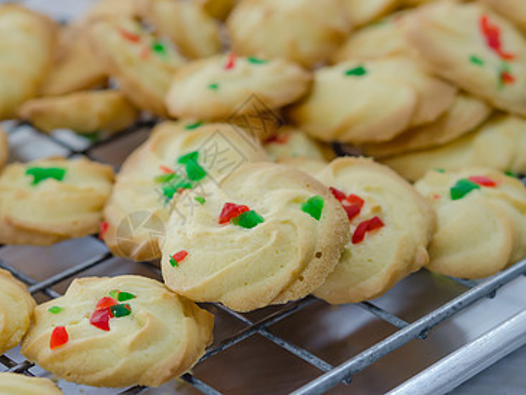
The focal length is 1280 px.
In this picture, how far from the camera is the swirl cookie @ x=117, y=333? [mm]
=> 324 mm or so.
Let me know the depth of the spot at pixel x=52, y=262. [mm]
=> The depth is 399 mm.
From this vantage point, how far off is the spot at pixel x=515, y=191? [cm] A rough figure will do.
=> Estimated at 38 cm.
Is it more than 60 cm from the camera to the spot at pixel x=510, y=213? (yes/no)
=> No
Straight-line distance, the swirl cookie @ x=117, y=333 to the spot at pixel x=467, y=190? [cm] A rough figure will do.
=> 11 cm
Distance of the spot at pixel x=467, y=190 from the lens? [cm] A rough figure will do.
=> Roughly 37 cm from the viewpoint.
